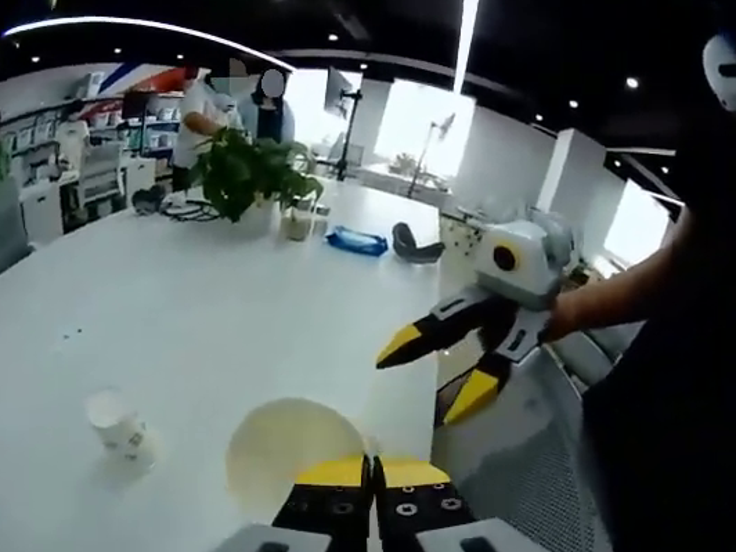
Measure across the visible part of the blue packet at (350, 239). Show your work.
Actual size ≈ 17.9 cm
Edges: (328, 234), (386, 249)
Size in the image = √((386 − 328)² + (249 − 234)²) = 60 px
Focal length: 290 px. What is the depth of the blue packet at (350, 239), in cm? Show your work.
Depth = focal length × actual size / size in the image = 290 × 17.9 / 60 = 86.5 cm
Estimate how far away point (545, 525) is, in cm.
18.1
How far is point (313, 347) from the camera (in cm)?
46.2
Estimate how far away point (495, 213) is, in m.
4.189
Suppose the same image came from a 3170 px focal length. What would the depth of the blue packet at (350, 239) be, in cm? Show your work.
Depth = focal length × actual size / size in the image = 3170 × 17.9 / 60 = 945.7 cm
